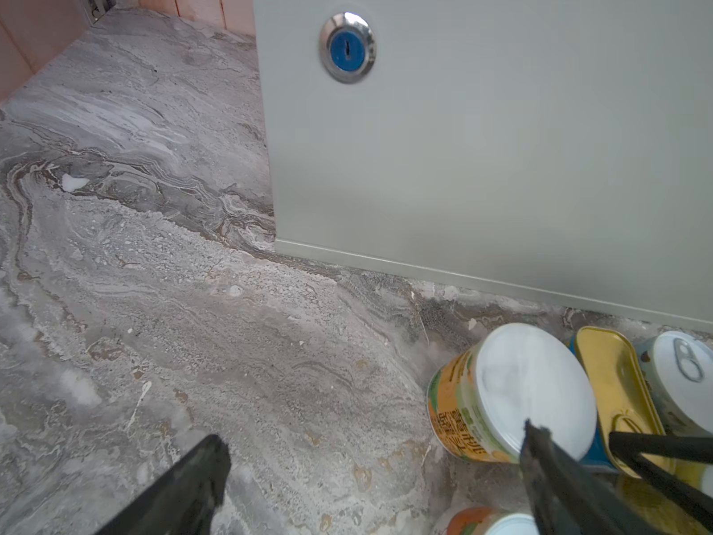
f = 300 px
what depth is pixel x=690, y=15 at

Around 116 mm.

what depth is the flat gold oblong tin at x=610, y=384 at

Around 220 mm.

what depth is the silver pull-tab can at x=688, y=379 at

Around 218 mm.

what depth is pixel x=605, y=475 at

Around 230 mm.

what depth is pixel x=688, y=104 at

Around 141 mm.

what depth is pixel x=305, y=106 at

Around 167 mm.

